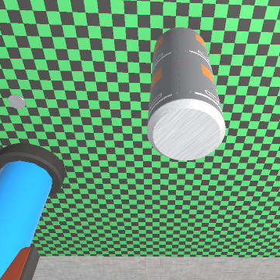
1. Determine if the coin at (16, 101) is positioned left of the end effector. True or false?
True
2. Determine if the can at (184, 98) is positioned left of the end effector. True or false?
False
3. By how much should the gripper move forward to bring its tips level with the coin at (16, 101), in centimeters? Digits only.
22.3
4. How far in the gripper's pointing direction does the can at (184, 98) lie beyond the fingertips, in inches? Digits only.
3.7
